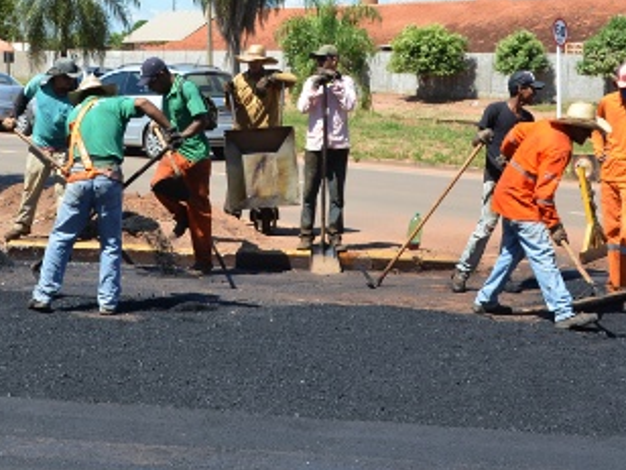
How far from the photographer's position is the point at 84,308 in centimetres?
954

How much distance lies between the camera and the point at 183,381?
25.0ft

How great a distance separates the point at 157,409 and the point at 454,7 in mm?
53700

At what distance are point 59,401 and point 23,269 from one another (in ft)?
13.4

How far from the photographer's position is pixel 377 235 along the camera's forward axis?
1446 cm

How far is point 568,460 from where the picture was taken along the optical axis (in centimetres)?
651

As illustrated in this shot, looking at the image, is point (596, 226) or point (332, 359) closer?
point (332, 359)

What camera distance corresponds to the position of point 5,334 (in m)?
8.56

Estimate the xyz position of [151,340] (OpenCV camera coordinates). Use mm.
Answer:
(-966, 633, 8499)

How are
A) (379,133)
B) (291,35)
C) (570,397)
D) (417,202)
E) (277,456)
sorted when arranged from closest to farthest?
(277,456) → (570,397) → (417,202) → (379,133) → (291,35)

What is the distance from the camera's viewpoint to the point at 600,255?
12188 millimetres

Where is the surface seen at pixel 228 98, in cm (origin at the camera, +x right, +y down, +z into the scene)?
(-79, -128, 1330)

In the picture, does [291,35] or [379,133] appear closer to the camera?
[379,133]

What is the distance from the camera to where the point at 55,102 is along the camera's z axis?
39.4 ft

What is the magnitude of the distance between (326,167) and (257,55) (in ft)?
5.39

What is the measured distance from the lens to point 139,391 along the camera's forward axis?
7424 mm

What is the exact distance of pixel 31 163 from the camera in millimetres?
12699

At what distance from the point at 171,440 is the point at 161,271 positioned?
488 centimetres

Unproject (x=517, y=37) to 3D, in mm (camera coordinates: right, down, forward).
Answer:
(6797, -6586, 48002)

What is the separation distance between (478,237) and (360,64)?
33468 mm

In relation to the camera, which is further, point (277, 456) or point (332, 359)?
point (332, 359)

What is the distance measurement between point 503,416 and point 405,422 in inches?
20.2

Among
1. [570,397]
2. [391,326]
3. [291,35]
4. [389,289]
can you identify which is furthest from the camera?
[291,35]
